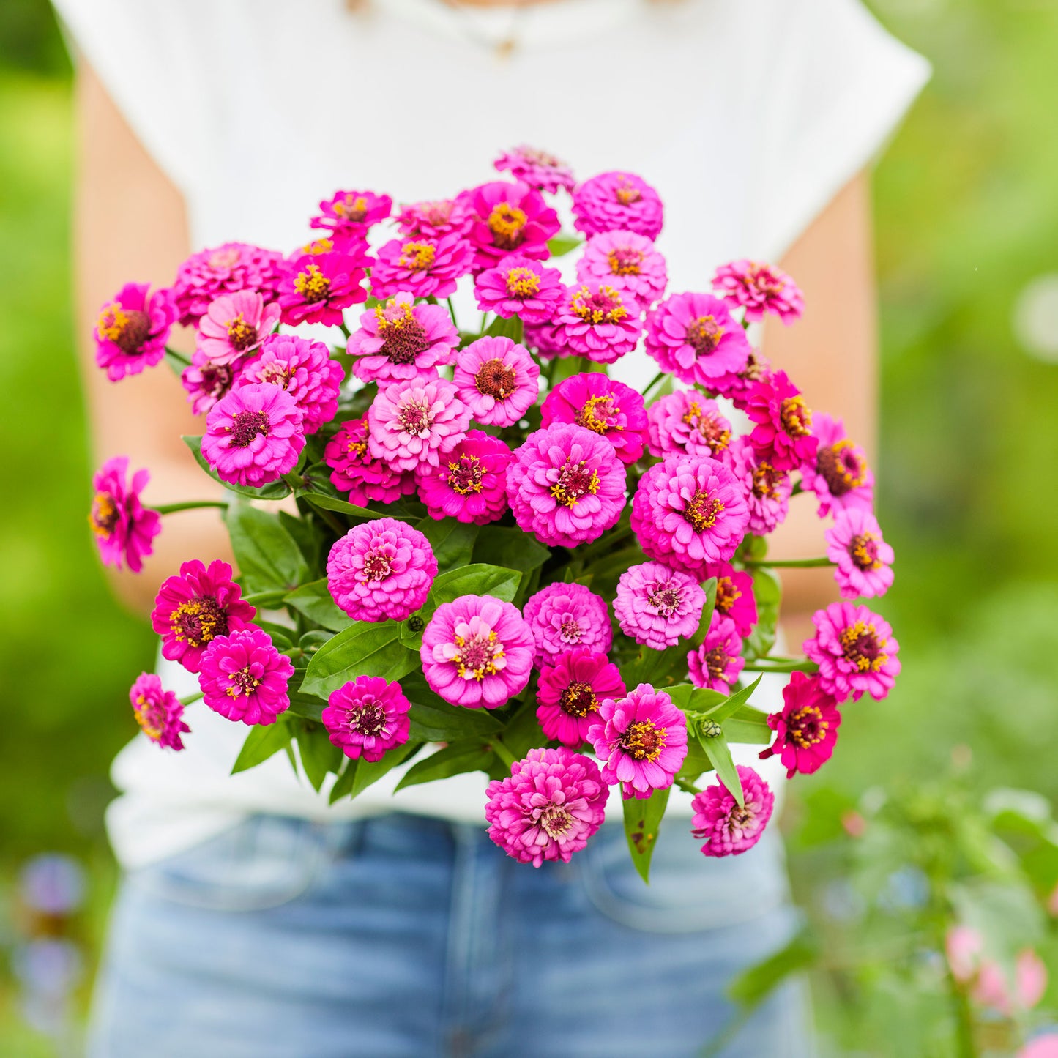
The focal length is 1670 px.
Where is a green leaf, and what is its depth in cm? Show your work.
Location: (359, 657)
Edges: (304, 676), (400, 643)
Span in the image = sqrt((400 - 304)^2 + (676 - 643)^2) = 102 px
Real span ≈ 3.6 cm
Distance from the camera = focal length * real span / span in the image = 1670 * 3.6 / 102 = 58.9 cm
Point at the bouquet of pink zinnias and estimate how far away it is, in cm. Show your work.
Location: (503, 511)
Edges: (102, 327), (884, 695)
Span in the image = sqrt((884 - 102)^2 + (695 - 327)^2) = 864 px
Real span ≈ 32.2 cm
Distance from the camera = focal length * real span / span in the image = 1670 * 32.2 / 864 = 62.2 cm
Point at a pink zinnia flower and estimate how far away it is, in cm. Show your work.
Location: (689, 513)
Edges: (643, 475), (734, 551)
Span in the image = sqrt((734 - 643)^2 + (551 - 475)^2) = 119 px
Real span ≈ 4.3 cm
Distance from the camera = focal length * real span / span in the image = 1670 * 4.3 / 119 = 60.3 cm
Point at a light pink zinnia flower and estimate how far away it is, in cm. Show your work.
Location: (566, 485)
Edges: (553, 423), (578, 543)
Span in the image = sqrt((578 - 553)^2 + (543 - 423)^2) = 123 px
Real span ≈ 4.4 cm
Distance from the camera = focal length * real span / span in the image = 1670 * 4.4 / 123 = 59.7 cm
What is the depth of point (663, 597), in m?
0.603
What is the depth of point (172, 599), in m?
0.613
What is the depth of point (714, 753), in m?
0.609
